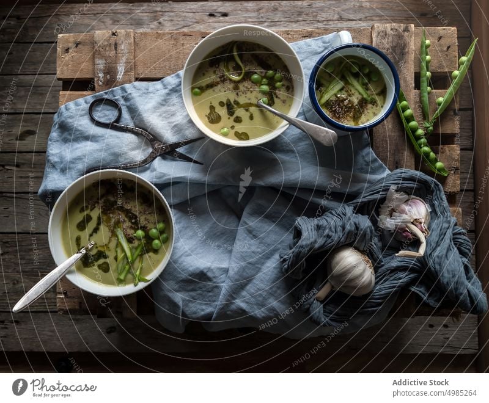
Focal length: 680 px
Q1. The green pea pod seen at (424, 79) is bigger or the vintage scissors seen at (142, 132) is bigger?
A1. The vintage scissors.

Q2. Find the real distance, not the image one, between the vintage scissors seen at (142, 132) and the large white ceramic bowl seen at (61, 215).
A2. 13.4 cm.

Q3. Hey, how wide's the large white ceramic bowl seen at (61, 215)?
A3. 14.0 cm.

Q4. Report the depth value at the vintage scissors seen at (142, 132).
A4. 79.3 cm.

